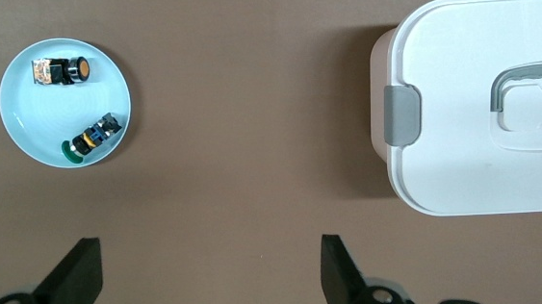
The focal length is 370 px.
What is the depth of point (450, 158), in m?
0.395
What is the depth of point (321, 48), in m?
0.534
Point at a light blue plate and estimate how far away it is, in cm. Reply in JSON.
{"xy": [42, 116], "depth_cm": 54.1}
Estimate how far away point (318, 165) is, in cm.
55.8
